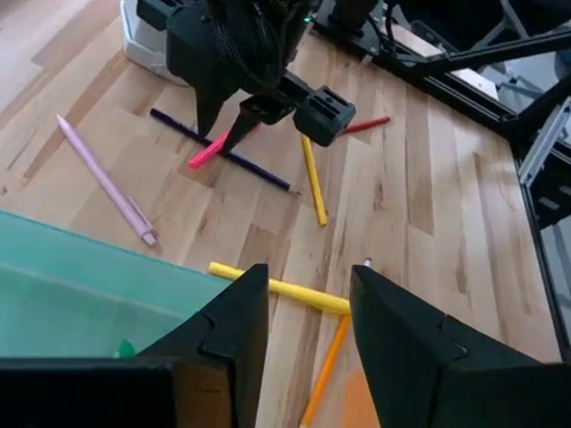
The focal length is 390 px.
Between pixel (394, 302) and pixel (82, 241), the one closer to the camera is pixel (394, 302).
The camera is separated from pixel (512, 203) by 59.2cm.
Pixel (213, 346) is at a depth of 6.2cm.
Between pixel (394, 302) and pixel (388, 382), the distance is 1.6cm.
